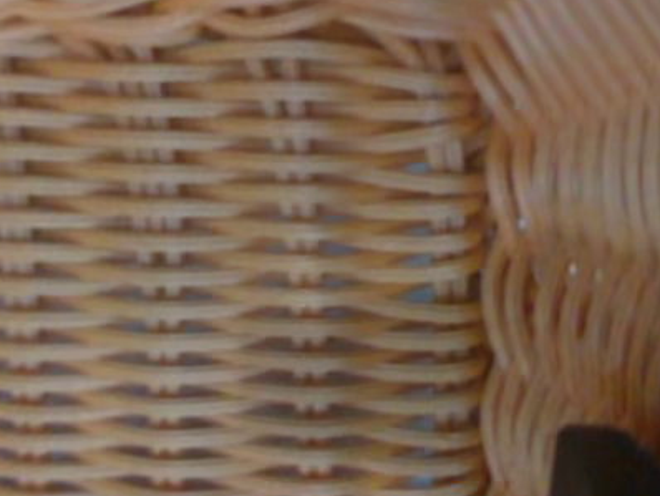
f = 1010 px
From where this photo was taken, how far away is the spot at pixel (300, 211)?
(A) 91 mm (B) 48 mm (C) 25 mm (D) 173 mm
D
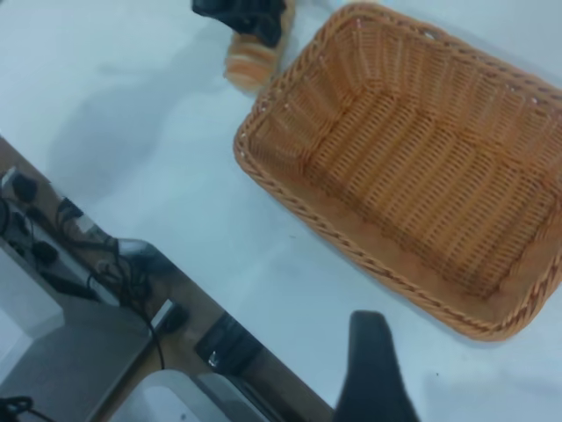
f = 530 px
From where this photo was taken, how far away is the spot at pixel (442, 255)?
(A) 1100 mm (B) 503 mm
B
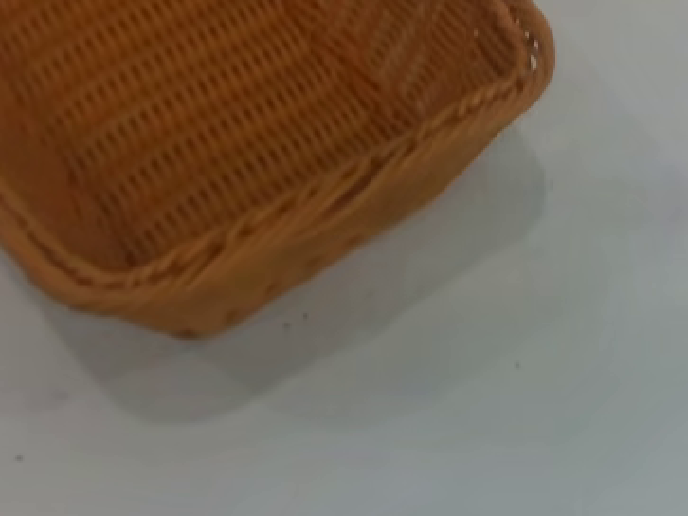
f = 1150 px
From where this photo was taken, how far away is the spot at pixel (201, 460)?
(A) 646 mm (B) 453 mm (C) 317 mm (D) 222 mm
B
